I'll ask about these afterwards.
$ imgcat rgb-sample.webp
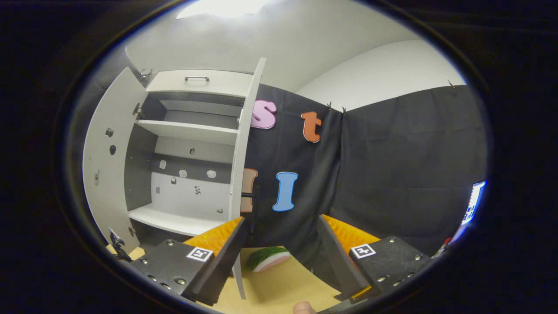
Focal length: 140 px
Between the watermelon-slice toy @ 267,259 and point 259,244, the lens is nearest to the watermelon-slice toy @ 267,259.
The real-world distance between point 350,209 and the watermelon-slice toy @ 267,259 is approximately 25 inches.
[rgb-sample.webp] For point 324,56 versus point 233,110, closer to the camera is point 233,110.
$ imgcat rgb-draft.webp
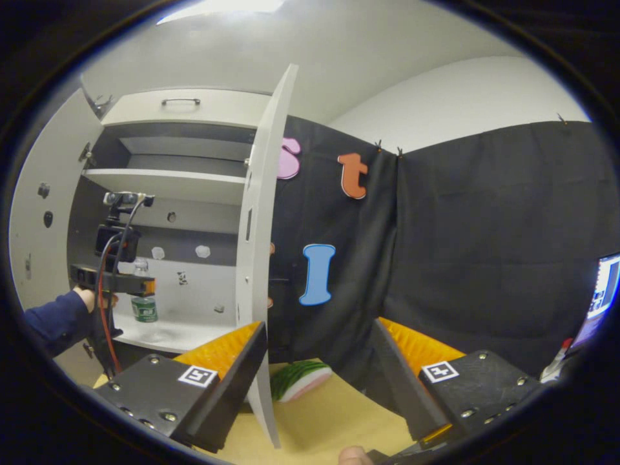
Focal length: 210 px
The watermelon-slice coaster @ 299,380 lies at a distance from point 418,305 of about 25 inches.
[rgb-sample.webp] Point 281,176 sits 34 inches from the camera.
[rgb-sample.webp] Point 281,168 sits 34 inches from the camera.
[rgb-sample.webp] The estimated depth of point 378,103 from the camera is 32 inches.
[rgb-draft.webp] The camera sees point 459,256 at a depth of 27 inches.
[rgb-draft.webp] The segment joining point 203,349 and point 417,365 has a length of 5 inches.
